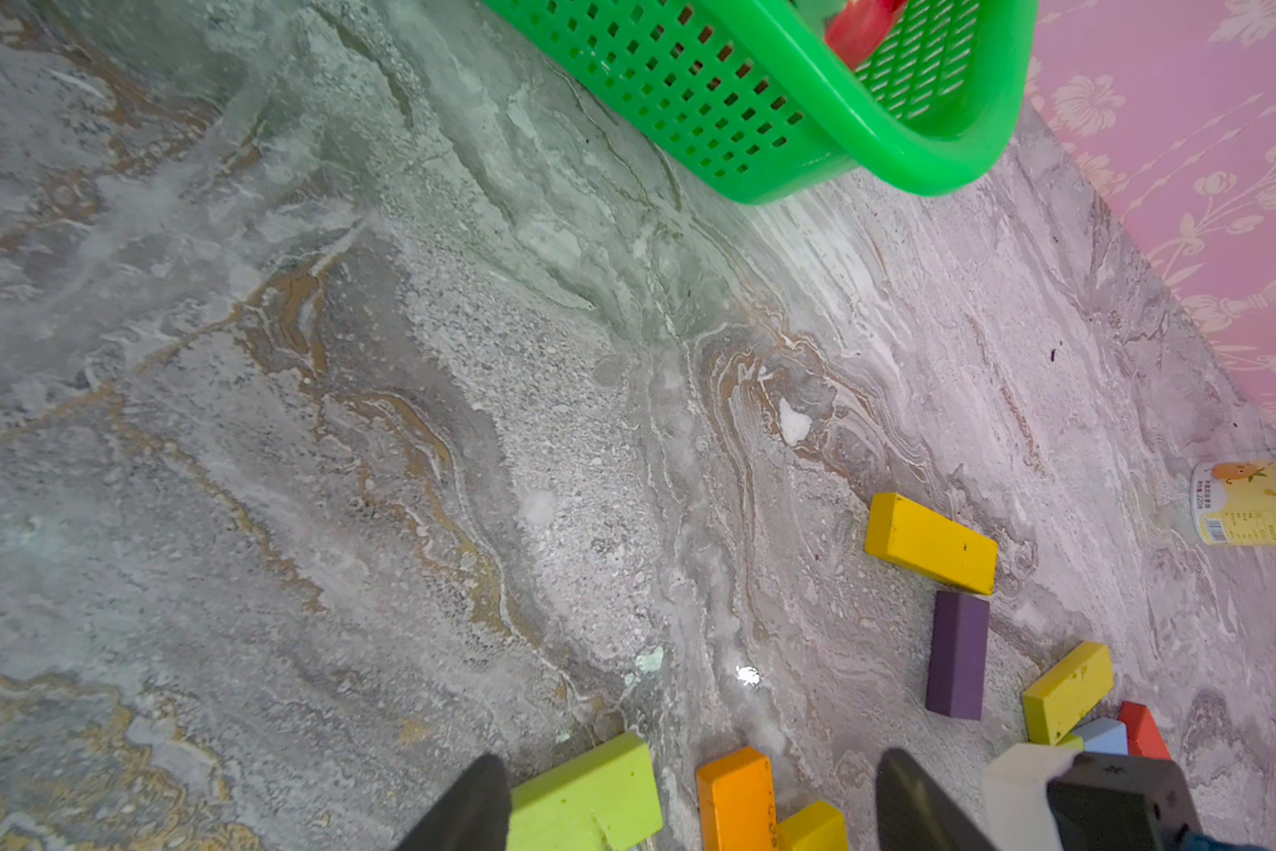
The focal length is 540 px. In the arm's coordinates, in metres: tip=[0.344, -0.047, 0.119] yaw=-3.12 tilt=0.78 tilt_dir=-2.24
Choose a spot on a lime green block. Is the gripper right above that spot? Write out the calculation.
Lime green block: at (579, 818)
Going straight down, the gripper lands at: (528, 658)
Offset right in the image ≈ 0.014 m
Offset up in the image ≈ -0.046 m
Image right, in the arm's axes = (cos(yaw), sin(yaw)) = (cos(-3.12), sin(-3.12)) = (-1.000, -0.022)
Image up, in the arm's axes = (-sin(yaw), cos(yaw)) = (0.022, -1.000)
Move = offset right · image right + offset up · image up = 0.014 · (-1.000, -0.022) + (-0.046) · (0.022, -1.000) = (-0.015, 0.046) m
New position = tip + move = (0.344, -0.047) + (-0.015, 0.046) = (0.329, -0.001) m
Distance to move = √((-0.015)² + 0.046²) = 0.048 m
Lined up (within 0.02 m)? 0.048 ≥ 0.02, so no
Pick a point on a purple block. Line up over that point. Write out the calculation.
Purple block: at (959, 657)
Going straight down, the gripper lands at: (528, 658)
Offset right in the image ≈ 0.222 m
Offset up in the image ≈ -0.022 m
Image right, in the arm's axes = (cos(yaw), sin(yaw)) = (cos(-3.12), sin(-3.12)) = (-1.000, -0.022)
Image up, in the arm's axes = (-sin(yaw), cos(yaw)) = (0.022, -1.000)
Move = offset right · image right + offset up · image up = 0.222 · (-1.000, -0.022) + (-0.022) · (0.022, -1.000) = (-0.222, 0.017) m
New position = tip + move = (0.344, -0.047) + (-0.222, 0.017) = (0.122, -0.030) m
Distance to move = √((-0.222)² + 0.017²) = 0.223 m
Already lined up (within 0.02 m)? 0.223 ≥ 0.02, so no
